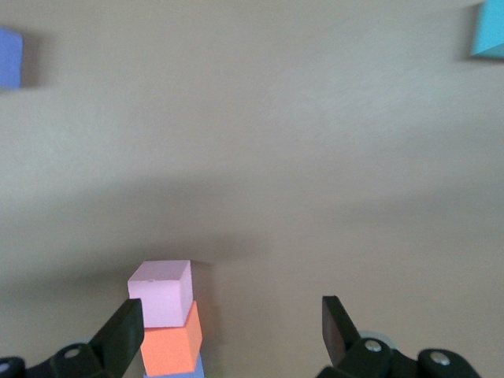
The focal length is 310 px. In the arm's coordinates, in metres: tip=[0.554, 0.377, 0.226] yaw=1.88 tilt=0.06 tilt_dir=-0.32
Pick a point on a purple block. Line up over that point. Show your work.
Purple block: pixel (161, 283)
Spot straight below the gripper: (249, 207)
Gap right in the picture ≈ -0.096 m
Gap up in the picture ≈ -0.070 m
Picture right, in the arm's axes = (cos(yaw), sin(yaw)) = (cos(1.88), sin(1.88)) = (-0.304, 0.953)
Picture up, in the arm's axes = (-sin(yaw), cos(yaw)) = (-0.953, -0.304)
Move = gap right × picture right + gap up × picture up = -0.096 × (-0.304, 0.953) + (-0.070) × (-0.953, -0.304) = (0.096, -0.070) m
New position = tip + move = (0.554, 0.377) + (0.096, -0.070) = (0.650, 0.307) m
Distance to move = √(0.096² + (-0.070)²) = 0.119 m
Lined up already (within 0.02 m)? 0.119 ≥ 0.02, so no
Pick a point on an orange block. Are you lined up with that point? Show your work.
Orange block: pixel (170, 350)
Spot straight below the gripper: (249, 207)
Gap right in the picture ≈ -0.088 m
Gap up in the picture ≈ -0.145 m
Picture right, in the arm's axes = (cos(yaw), sin(yaw)) = (cos(1.88), sin(1.88)) = (-0.304, 0.953)
Picture up, in the arm's axes = (-sin(yaw), cos(yaw)) = (-0.953, -0.304)
Move = gap right × picture right + gap up × picture up = -0.088 × (-0.304, 0.953) + (-0.145) × (-0.953, -0.304) = (0.165, -0.040) m
New position = tip + move = (0.554, 0.377) + (0.165, -0.040) = (0.719, 0.337) m
Distance to move = √(0.165² + (-0.040)²) = 0.170 m
Lined up (within 0.02 m)? 0.170 ≥ 0.02, so no
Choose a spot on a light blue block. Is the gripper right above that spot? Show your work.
Light blue block: pixel (12, 55)
Spot straight below the gripper: (249, 207)
Gap right in the picture ≈ -0.270 m
Gap up in the picture ≈ 0.186 m
Picture right, in the arm's axes = (cos(yaw), sin(yaw)) = (cos(1.88), sin(1.88)) = (-0.304, 0.953)
Picture up, in the arm's axes = (-sin(yaw), cos(yaw)) = (-0.953, -0.304)
Move = gap right × picture right + gap up × picture up = -0.270 × (-0.304, 0.953) + 0.186 × (-0.953, -0.304) = (-0.095, -0.314) m
New position = tip + move = (0.554, 0.377) + (-0.095, -0.314) = (0.459, 0.063) m
Distance to move = √((-0.095)² + (-0.314)²) = 0.328 m
Lined up (within 0.02 m)? 0.328 ≥ 0.02, so no
